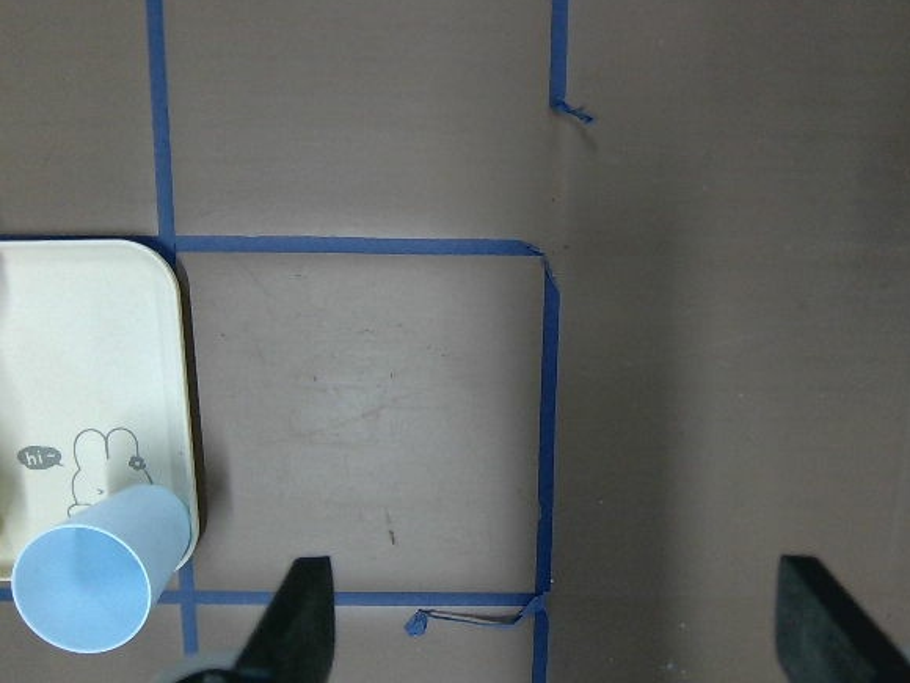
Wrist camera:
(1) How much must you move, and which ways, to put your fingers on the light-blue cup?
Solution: left: 272 mm; down: 141 mm; forward: 270 mm
